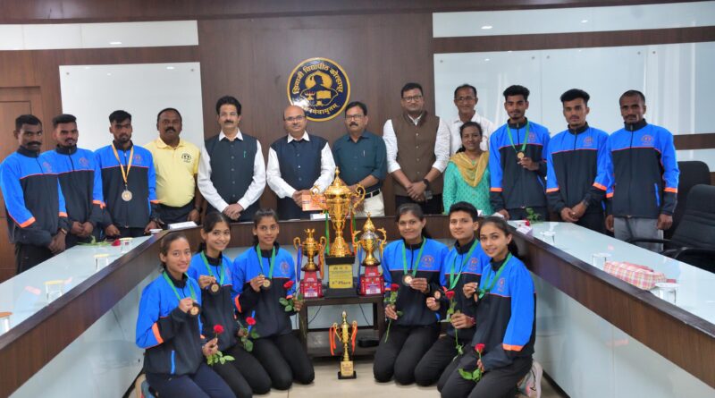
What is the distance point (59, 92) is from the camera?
22.1 feet

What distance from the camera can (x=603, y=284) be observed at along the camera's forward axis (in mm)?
2912

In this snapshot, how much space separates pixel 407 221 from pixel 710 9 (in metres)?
4.38

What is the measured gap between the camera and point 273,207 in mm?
6969

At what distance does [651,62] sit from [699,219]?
9.53ft

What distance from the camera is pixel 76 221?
5133mm

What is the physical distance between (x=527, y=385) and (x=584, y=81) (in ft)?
13.3

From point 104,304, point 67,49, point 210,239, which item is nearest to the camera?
point 104,304

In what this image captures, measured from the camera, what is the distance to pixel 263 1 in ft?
21.9

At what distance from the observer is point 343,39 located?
6.80m

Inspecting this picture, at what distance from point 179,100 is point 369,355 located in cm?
336

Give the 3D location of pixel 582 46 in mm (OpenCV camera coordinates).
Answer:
(2146, -1459, 6852)

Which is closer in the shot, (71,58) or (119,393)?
(119,393)

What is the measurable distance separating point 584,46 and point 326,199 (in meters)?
3.51

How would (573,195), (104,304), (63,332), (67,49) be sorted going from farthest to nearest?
(67,49) > (573,195) > (104,304) > (63,332)

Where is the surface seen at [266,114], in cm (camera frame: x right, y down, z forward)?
(-86, -80, 684)

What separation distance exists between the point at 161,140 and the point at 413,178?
2.10 m

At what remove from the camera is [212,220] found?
416 cm

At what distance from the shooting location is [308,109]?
684 cm

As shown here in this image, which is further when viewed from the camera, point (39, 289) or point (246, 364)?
point (246, 364)

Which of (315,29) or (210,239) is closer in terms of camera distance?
(210,239)

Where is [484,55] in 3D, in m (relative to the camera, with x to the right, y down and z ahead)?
(1.22, -1.37, 6.86)

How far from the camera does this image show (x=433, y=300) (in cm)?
427
